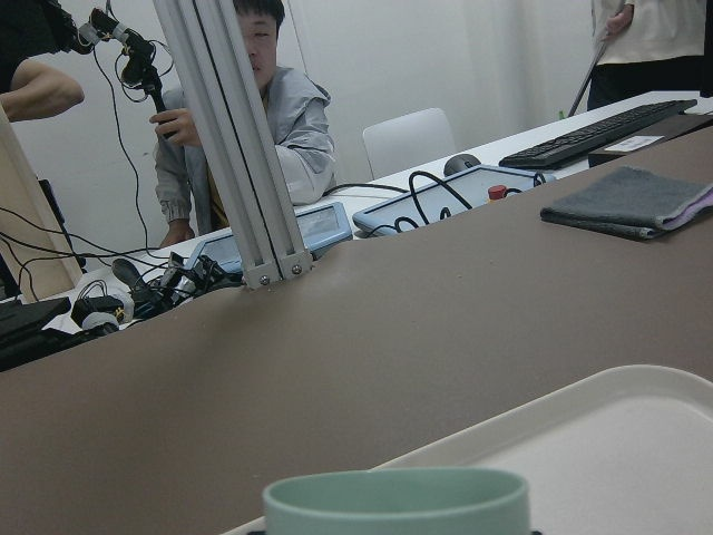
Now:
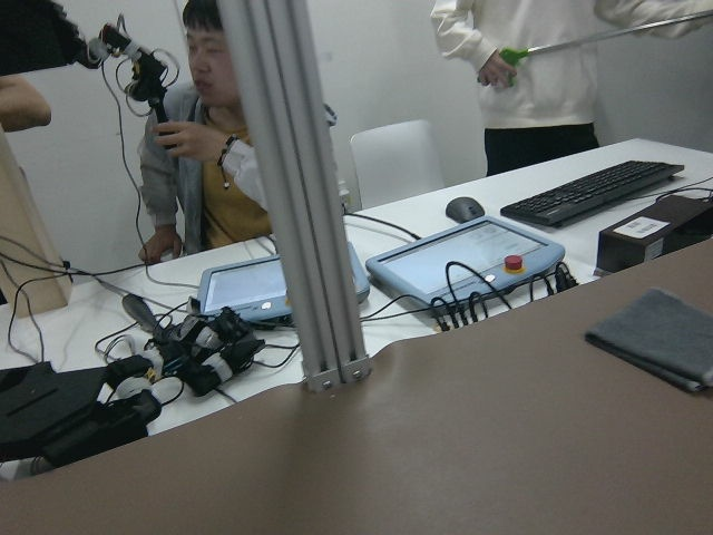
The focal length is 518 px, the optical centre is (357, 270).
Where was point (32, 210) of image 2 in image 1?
[37, 195]
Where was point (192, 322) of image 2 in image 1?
[170, 273]
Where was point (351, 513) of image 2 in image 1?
[257, 370]
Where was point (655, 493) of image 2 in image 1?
[583, 319]
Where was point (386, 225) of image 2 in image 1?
[384, 189]
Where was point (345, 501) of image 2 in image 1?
[254, 362]
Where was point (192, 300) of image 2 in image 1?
[173, 254]
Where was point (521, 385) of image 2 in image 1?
[463, 259]
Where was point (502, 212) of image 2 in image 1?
[500, 164]
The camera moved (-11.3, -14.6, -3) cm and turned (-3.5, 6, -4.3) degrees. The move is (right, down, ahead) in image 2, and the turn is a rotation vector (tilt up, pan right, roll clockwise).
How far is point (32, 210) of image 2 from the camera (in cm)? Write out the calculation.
Same point in image 1: (37, 195)
Lens distortion: small
Without the rotation = (37, 195) rotated by (3.5, -6, 4.3) degrees = (-40, 127)
Parallax in y = 127 - 210 = -83 px
Pixels from centre = 127 - 270 = -143 px
Depth = (focal length * move down - pixels from centre * move ahead) / parallax = (518 * (-14.6) - (-143) * (-3)) / (-83) = (-7562.8 - 429) / (-83) = -7991.8 / (-83) = 96.3 cm
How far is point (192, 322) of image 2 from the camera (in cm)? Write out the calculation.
Same point in image 1: (170, 273)
Lens distortion: small
Without the rotation = (170, 273) rotated by (3.5, -6, 4.3) degrees = (107, 224)
Parallax in y = 224 - 322 = -98 px
Pixels from centre = 224 - 270 = -46 px
Depth = (focal length * move down - pixels from centre * move ahead) / parallax = (518 * (-14.6) - (-46) * (-3)) / (-98) = (-7562.8 - 138) / (-98) = -7700.8 / (-98) = 78.6 cm
